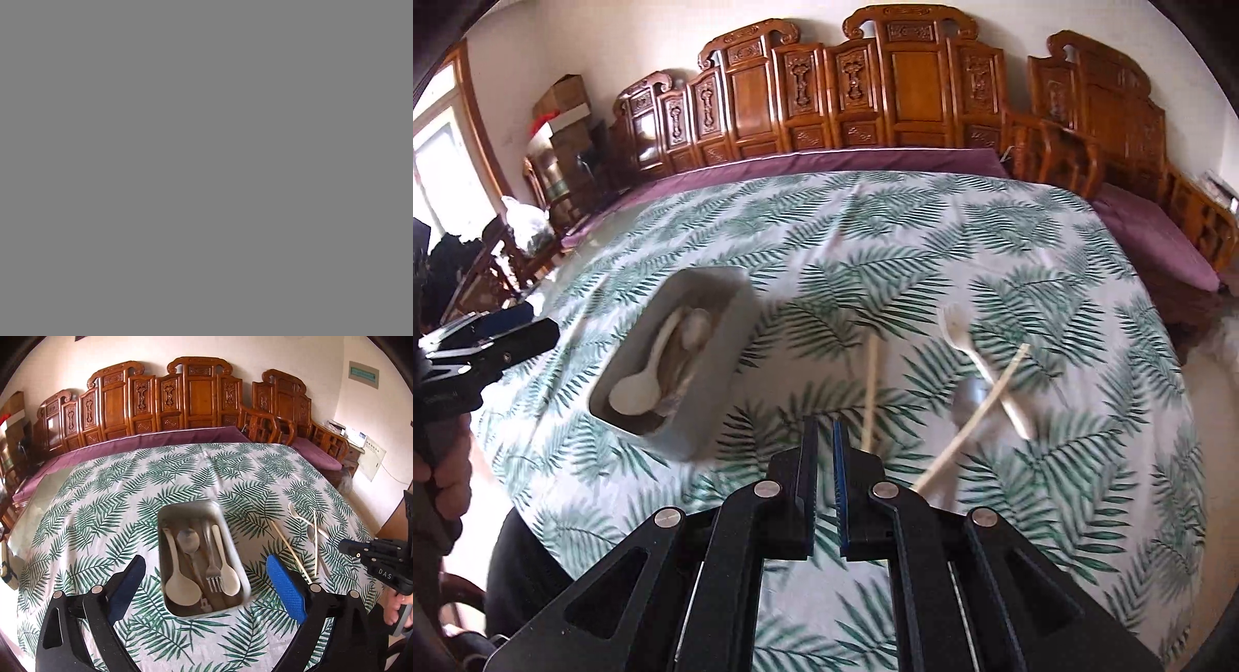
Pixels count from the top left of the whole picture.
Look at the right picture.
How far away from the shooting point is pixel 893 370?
0.28 metres

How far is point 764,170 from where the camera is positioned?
3.469 ft

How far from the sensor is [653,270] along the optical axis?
1.609 feet

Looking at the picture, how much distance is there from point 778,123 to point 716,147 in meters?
0.35

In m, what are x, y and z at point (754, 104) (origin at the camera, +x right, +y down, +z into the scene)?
(-0.308, -1.081, 1.076)

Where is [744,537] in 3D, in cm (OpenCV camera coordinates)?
(-1.8, 4.3, 6.2)

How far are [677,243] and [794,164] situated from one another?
0.72 m

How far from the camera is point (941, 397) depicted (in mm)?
259

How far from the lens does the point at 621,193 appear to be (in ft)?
4.83

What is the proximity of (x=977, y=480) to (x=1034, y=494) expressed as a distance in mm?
51

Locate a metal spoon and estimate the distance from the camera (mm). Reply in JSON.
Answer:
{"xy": [968, 404], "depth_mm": 243}

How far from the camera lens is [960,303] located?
1.056 feet

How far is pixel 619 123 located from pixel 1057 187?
2142 millimetres

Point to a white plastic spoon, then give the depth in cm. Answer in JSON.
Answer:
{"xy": [975, 357], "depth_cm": 26.9}

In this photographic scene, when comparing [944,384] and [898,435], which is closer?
[898,435]

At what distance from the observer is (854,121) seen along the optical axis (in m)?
1.03

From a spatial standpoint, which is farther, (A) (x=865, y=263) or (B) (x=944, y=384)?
(A) (x=865, y=263)

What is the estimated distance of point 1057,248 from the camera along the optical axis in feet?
1.18

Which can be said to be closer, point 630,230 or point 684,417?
point 684,417

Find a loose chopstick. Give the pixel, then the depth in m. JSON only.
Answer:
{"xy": [870, 381], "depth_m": 0.279}
